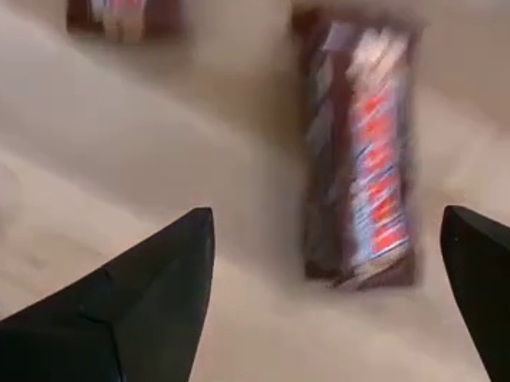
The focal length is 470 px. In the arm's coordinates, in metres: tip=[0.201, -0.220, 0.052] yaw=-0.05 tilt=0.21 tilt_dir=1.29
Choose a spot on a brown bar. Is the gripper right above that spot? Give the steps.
Brown bar: pixel (357, 168)
Where the gripper would land: (316, 181)
Error right in the picture ≈ 0.013 m
Error up in the picture ≈ 0.006 m
Picture right, in the arm's axes = (cos(yaw), sin(yaw)) = (cos(-0.05), sin(-0.05)) = (0.999, -0.050)
Picture up, in the arm's axes = (-sin(yaw), cos(yaw)) = (0.050, 0.999)
Move = error right · picture right + error up · picture up = 0.013 · (0.999, -0.050) + 0.006 · (0.050, 0.999) = (0.013, 0.005) m
Goal = tip + move = (0.201, -0.220) + (0.013, 0.005) = (0.214, -0.215) m
Length of the move = √(0.013² + 0.005²) = 0.014 m
Lined up (within 0.02 m)? 0.014 < 0.02, so yes
